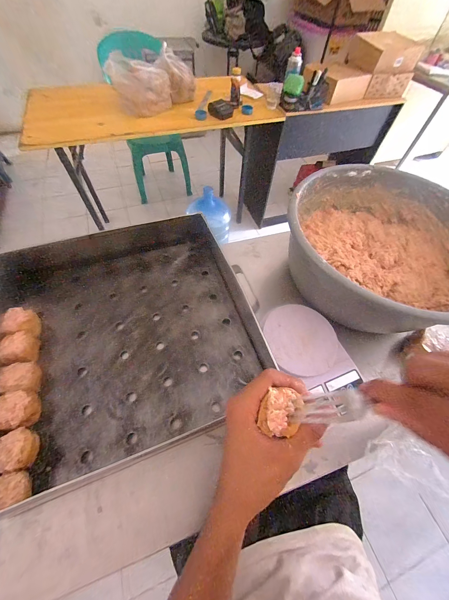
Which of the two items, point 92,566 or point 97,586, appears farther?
point 97,586

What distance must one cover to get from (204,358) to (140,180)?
1694 mm

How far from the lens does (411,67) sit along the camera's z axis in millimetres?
1155

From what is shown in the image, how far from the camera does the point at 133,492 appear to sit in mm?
324

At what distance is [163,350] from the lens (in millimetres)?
423

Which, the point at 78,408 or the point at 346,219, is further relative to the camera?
the point at 346,219

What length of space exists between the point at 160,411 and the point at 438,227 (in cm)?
65.6

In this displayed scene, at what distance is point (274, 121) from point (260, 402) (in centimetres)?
136.4

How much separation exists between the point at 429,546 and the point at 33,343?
1641 mm

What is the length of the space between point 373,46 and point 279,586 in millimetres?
1946

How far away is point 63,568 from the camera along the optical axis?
11.20 inches

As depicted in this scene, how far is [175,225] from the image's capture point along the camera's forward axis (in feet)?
1.779

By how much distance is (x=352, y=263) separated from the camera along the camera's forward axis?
0.440 metres

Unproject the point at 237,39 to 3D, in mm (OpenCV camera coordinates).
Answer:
(109, -2210, 1937)

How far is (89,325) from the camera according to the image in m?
0.441

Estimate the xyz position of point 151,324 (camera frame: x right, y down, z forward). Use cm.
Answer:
(-14.4, 4.8, 45.0)

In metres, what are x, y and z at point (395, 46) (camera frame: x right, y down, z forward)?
(0.803, -1.190, 1.071)

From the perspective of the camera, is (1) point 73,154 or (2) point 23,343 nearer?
(2) point 23,343

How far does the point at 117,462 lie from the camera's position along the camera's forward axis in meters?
0.326

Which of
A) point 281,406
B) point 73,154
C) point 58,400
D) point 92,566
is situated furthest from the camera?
point 73,154

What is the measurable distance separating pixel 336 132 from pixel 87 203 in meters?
1.595

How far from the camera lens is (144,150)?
66.36 inches

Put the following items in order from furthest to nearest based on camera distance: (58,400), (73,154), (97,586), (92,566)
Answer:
1. (73,154)
2. (97,586)
3. (58,400)
4. (92,566)
